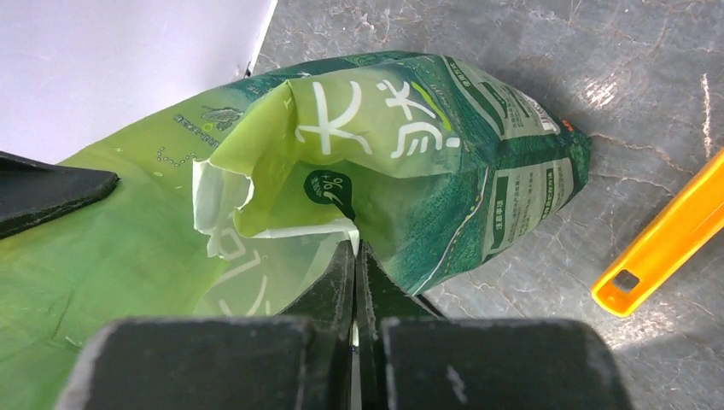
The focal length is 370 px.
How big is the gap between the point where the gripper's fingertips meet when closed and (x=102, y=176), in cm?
10.9

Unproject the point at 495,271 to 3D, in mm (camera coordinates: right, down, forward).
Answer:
(104, 50, 284)

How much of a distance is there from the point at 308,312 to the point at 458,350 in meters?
0.053

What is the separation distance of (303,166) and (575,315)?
0.223 meters

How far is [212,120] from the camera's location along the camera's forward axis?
174mm

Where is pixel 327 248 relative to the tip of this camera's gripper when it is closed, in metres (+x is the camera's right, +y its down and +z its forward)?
(-0.010, -0.002, -0.011)

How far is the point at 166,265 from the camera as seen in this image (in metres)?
0.133

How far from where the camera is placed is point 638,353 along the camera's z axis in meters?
0.228

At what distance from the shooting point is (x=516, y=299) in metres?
0.276

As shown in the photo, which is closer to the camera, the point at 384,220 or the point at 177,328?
the point at 177,328

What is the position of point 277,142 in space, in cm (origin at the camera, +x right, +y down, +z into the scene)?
(-2.6, -2.0, 11.4)

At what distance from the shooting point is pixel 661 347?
21.9cm

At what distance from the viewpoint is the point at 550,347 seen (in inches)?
1.28

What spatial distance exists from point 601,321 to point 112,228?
0.918 feet

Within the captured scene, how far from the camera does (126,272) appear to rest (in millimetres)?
128

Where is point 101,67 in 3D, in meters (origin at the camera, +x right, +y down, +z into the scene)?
(-0.308, -0.164, 0.432)

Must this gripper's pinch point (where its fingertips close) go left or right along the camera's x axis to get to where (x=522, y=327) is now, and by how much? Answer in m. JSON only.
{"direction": "right", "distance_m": 0.017}

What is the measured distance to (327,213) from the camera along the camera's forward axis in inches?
5.14

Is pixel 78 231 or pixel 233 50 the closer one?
pixel 78 231

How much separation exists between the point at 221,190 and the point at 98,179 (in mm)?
80

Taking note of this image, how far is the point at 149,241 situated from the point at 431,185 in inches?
4.21

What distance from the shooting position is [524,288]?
10.67 inches

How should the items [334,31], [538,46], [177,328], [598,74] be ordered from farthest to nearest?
[334,31], [538,46], [598,74], [177,328]

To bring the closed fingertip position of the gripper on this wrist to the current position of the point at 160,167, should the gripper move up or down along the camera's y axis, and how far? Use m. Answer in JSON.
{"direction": "up", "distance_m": 0.034}

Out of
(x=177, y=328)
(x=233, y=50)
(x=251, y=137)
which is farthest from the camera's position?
(x=233, y=50)

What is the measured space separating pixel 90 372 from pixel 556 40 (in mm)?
274

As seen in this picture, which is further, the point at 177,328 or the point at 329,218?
the point at 329,218
